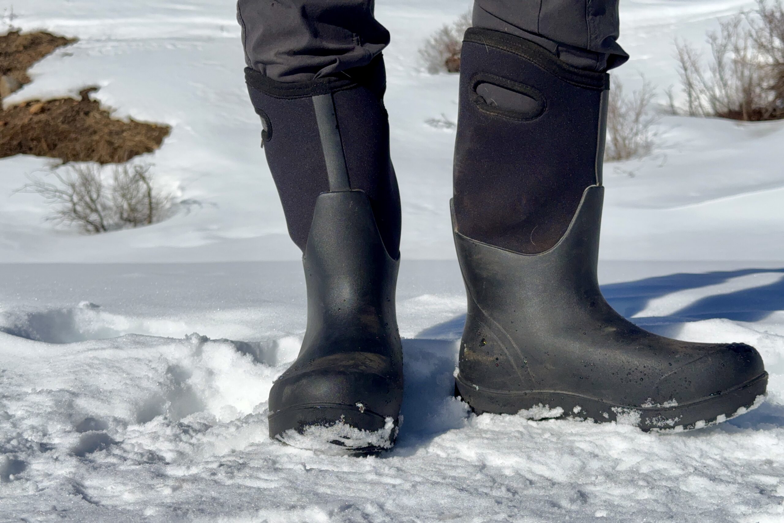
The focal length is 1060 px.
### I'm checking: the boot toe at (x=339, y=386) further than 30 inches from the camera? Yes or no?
Yes.

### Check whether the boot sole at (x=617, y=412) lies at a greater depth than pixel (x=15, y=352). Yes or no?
No.

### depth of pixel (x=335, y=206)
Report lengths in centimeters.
109.1 centimeters.

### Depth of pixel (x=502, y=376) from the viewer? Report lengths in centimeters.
106.7 centimeters.

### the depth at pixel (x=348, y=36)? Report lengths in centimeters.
108.4 centimeters.

